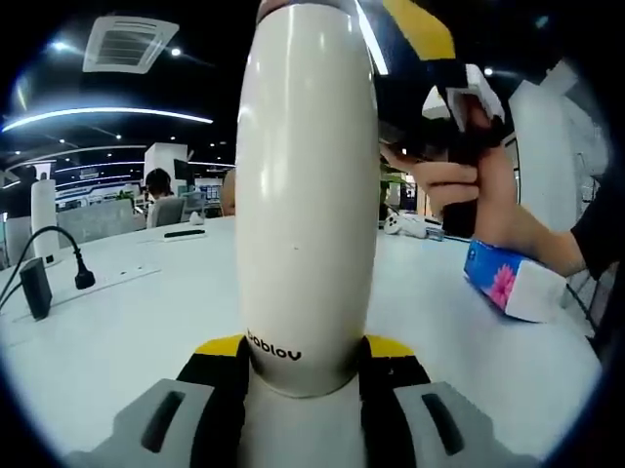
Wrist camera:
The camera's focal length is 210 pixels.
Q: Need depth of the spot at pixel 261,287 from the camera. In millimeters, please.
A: 80 millimeters
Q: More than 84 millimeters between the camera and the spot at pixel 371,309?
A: yes
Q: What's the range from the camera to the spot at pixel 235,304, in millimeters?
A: 183 millimeters
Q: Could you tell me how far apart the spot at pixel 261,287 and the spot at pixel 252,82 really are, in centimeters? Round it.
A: 9 centimeters
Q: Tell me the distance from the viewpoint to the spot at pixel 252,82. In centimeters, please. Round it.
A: 7 centimeters
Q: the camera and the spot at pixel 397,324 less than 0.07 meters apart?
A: no
